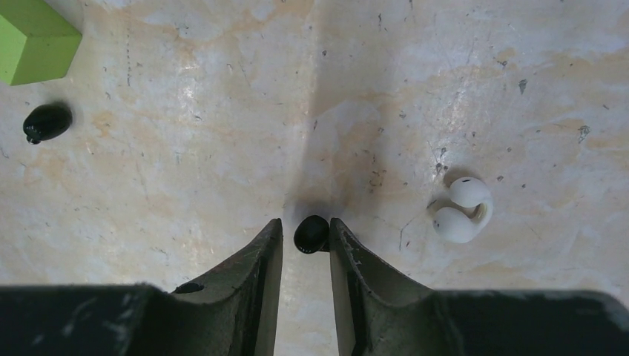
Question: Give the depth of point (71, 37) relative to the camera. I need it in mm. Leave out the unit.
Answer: 134

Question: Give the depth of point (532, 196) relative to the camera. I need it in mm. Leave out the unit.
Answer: 132

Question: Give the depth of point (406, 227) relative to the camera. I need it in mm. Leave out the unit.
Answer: 149

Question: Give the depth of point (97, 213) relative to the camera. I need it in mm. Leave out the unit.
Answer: 183

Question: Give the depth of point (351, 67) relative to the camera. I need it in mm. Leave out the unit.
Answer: 124

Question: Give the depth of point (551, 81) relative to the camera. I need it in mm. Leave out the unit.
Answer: 114

